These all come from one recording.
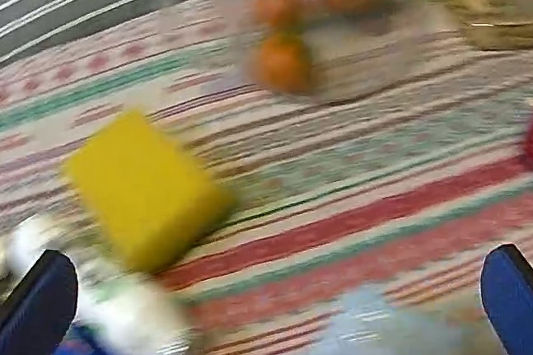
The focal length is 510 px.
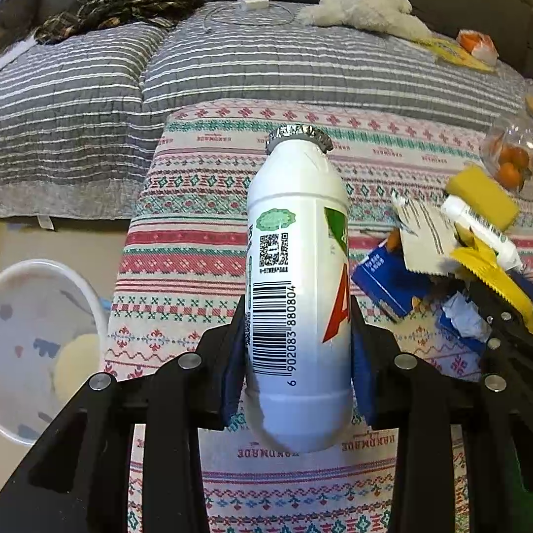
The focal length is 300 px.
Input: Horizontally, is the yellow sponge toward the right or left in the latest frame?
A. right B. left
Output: A
